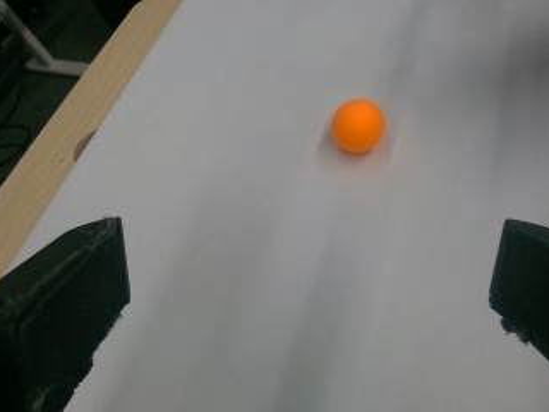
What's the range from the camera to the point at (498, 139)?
279 millimetres

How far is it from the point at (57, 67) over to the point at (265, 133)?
1629 millimetres

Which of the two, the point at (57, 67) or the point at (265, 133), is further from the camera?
the point at (57, 67)

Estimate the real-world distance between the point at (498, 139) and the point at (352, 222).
128 millimetres

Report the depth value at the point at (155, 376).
246 millimetres

